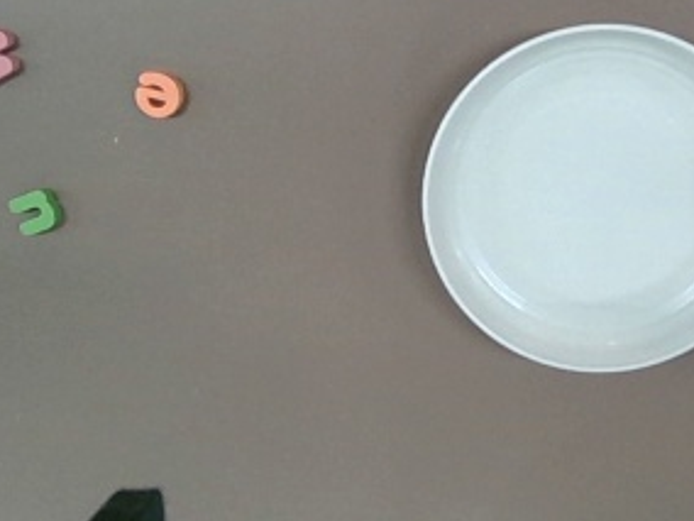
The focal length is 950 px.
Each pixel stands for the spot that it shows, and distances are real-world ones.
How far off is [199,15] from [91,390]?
0.795 feet

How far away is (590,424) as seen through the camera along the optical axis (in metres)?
0.571

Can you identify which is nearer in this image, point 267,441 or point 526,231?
point 526,231

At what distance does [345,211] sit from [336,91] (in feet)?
0.230

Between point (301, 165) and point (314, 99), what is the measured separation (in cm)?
3.9

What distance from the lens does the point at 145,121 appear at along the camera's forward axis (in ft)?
1.847

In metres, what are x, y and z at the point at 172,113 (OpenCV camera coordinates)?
(-0.097, -0.084, 0.556)

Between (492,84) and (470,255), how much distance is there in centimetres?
10.1

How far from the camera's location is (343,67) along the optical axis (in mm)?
531

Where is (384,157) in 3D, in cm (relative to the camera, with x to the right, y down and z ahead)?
(2.2, -5.9, 54.4)

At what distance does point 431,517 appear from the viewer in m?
0.611

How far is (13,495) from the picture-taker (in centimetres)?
65.9

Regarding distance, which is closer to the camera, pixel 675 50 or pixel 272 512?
pixel 675 50

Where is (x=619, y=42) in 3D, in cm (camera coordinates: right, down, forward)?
(14.5, -11.6, 48.3)

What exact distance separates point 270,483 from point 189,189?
19.3 cm

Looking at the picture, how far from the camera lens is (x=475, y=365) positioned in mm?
573

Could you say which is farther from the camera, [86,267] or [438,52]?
[86,267]

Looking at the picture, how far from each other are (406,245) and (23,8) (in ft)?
0.829

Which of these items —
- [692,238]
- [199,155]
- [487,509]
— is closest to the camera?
[692,238]

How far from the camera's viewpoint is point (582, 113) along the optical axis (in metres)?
0.508

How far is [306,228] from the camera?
0.566 metres

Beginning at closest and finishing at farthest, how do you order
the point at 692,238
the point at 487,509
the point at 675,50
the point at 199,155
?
1. the point at 675,50
2. the point at 692,238
3. the point at 199,155
4. the point at 487,509

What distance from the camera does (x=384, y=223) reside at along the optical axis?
21.89 inches
